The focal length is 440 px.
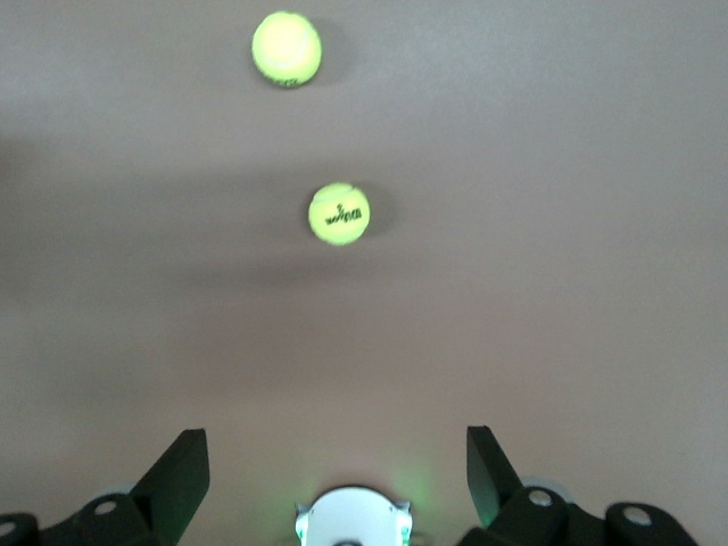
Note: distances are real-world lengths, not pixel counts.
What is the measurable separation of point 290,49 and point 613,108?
35.8 cm

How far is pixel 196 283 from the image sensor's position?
22.71 inches

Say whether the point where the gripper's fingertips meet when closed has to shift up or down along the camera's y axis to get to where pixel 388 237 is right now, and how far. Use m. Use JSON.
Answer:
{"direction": "up", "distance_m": 0.107}

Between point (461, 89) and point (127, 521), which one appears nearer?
point (127, 521)

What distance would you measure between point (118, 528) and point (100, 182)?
541 millimetres

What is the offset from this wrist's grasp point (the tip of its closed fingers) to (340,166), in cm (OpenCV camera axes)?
(-2.0, -18.8, 35.7)

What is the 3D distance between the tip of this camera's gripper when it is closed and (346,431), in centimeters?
52.3

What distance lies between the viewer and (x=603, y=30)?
1.514ft

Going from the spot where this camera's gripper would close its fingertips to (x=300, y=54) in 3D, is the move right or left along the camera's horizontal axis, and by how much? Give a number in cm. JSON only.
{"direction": "left", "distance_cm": 5.4}

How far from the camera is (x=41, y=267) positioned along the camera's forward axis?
57.4 centimetres

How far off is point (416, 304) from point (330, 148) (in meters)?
0.23

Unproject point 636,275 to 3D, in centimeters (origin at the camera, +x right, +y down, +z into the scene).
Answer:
(34.4, 0.1, 55.7)

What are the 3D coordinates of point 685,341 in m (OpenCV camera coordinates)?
(0.431, 0.091, 0.589)

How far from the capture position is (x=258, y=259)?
56.4 cm

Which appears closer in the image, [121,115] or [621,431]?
[121,115]

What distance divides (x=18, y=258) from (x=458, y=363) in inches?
23.71

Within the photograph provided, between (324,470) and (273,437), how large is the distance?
9.8 centimetres

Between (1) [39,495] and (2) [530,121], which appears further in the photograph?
(1) [39,495]

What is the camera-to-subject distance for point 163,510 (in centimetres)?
11.7

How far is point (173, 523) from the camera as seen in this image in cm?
12.3

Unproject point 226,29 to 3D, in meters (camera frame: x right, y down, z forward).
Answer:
(-0.151, -0.266, 0.472)

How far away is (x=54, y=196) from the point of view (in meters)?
0.54

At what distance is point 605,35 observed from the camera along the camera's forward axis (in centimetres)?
46.3

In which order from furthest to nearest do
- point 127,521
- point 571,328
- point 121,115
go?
point 571,328 > point 121,115 > point 127,521

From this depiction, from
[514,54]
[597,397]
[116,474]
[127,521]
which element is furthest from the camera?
[116,474]

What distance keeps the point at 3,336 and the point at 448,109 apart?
2.198ft

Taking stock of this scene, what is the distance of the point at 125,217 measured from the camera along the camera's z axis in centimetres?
54.8
